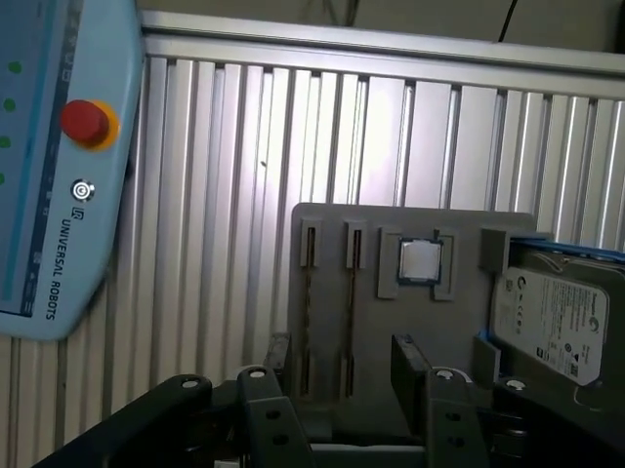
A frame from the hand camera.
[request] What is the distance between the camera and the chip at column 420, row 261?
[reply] roughly 31.2 cm
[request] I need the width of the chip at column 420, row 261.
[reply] roughly 3.3 cm
